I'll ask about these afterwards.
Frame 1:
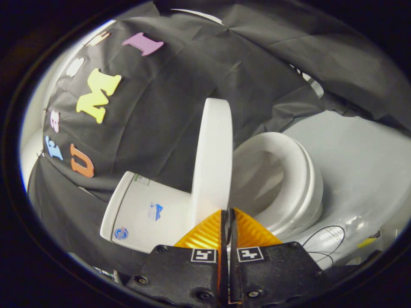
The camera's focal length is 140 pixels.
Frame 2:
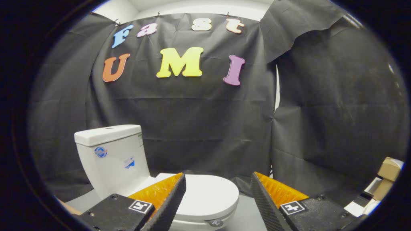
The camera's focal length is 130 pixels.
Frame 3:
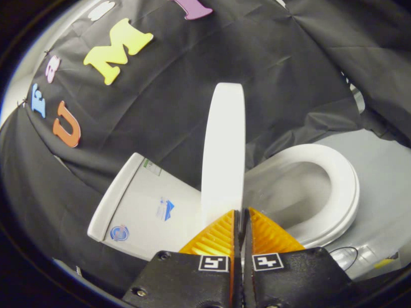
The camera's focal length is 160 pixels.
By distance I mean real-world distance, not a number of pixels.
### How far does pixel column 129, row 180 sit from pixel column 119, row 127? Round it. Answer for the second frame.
Approximately 0.28 m.

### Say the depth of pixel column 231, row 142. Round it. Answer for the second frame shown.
1.13 m from the camera.

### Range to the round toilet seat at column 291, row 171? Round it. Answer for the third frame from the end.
The depth is 0.24 m.

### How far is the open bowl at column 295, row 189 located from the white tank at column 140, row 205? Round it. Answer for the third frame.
About 0.45 m apart.

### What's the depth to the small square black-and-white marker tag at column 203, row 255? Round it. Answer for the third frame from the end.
The depth is 0.06 m.

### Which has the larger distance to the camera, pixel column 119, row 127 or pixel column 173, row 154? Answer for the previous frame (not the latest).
I think pixel column 173, row 154.

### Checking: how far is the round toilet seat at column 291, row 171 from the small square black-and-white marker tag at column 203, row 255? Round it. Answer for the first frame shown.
0.26 m or so.

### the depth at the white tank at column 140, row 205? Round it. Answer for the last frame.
Close to 0.41 m.

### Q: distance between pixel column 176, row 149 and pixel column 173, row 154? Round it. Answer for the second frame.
About 0.06 m.

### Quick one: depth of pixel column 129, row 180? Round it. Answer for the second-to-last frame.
The depth is 0.45 m.

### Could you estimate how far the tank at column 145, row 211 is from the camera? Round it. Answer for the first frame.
Maybe 0.43 m.

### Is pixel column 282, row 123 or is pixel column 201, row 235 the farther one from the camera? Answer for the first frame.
Pixel column 282, row 123 lies farther out.

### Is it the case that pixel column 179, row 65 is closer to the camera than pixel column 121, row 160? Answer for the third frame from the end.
Yep.

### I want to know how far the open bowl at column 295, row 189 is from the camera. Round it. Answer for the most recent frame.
Looks like 0.41 m.

